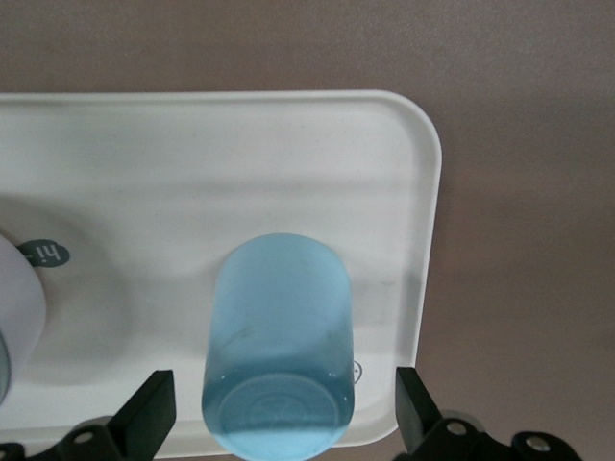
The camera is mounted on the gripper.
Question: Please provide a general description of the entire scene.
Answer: A translucent light blue cup rests on a white tray with rounded corners, between the two black fingers of a gripper. A white rounded object is partly visible at the left edge, near a small dark oval marking with light lettering. The tray lies on a plain brownish surface.

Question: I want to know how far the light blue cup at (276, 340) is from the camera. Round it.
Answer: 5 inches.

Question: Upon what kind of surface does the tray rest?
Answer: The tray rests on a plain, brownish, flat surface.

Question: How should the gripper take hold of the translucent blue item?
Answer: Gently, by its opposite sides.

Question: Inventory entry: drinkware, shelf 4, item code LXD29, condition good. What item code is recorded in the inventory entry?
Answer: The recorded item code is LXD29.

